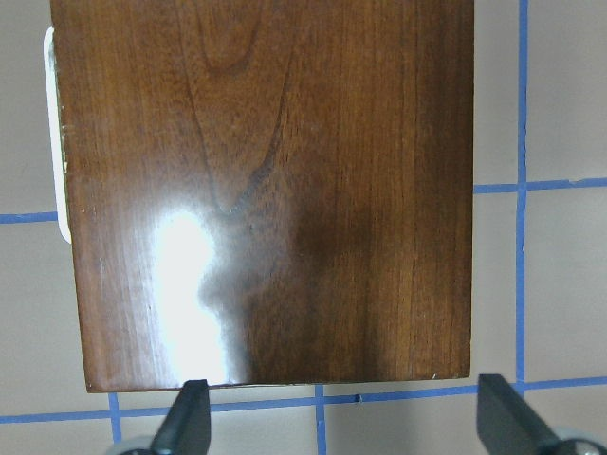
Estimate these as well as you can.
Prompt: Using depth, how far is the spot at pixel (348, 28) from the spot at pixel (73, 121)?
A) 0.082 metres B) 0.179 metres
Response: B

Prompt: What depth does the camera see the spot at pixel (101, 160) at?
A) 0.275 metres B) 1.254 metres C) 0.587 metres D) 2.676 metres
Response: A

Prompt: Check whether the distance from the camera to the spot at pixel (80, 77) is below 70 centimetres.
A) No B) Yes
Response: B

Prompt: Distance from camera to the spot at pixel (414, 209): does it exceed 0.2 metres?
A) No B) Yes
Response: B

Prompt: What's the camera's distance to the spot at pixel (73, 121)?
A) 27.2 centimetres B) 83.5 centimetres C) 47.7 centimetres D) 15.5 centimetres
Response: A

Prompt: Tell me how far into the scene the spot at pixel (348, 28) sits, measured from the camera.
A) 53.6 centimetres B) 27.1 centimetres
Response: B

